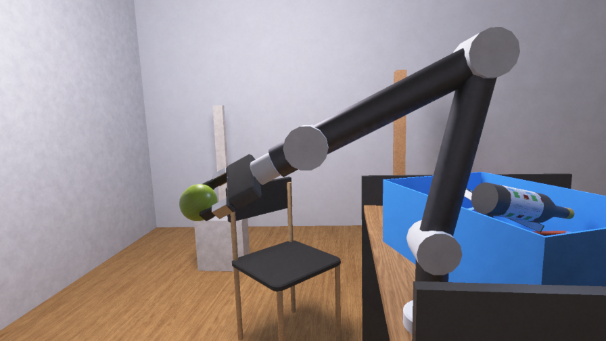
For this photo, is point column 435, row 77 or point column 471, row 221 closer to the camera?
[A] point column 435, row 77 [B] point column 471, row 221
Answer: [A]
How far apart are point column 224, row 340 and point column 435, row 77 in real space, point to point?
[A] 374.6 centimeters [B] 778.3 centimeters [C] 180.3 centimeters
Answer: [C]
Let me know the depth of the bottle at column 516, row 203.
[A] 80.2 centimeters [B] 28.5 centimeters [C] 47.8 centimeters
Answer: [A]
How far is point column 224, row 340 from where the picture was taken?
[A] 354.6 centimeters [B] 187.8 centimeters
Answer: [B]
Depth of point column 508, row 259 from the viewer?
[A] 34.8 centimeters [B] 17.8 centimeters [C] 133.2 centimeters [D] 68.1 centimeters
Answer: [D]
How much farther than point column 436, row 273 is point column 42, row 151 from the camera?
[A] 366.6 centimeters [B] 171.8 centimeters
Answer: [B]
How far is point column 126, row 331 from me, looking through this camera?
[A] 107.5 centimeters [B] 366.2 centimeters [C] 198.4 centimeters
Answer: [C]
